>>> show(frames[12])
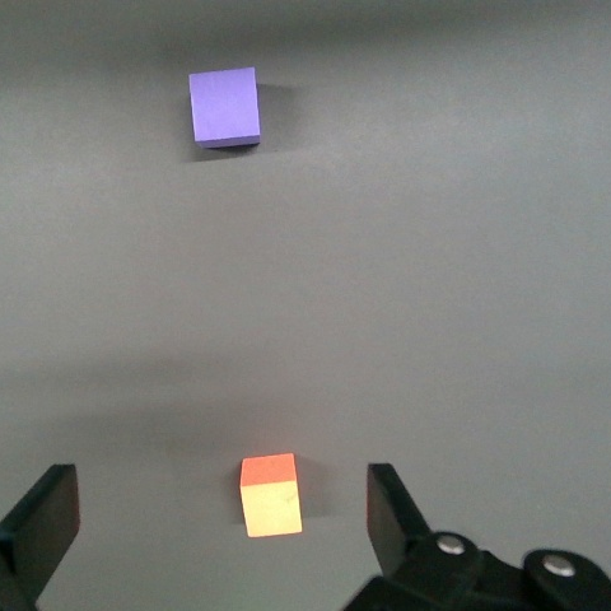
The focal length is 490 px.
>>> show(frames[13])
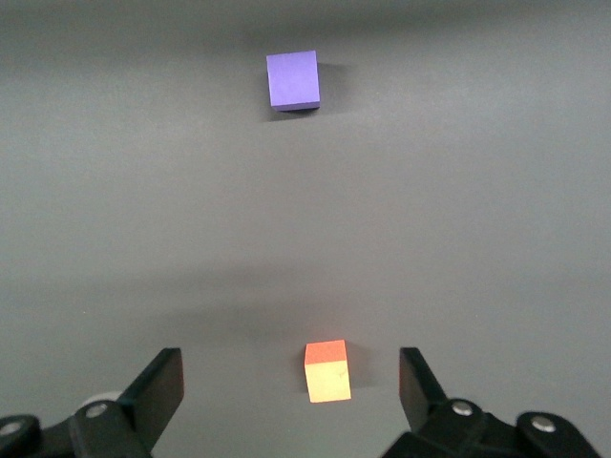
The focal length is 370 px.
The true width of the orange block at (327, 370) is 6.5 centimeters.
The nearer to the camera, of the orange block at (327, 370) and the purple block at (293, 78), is the purple block.
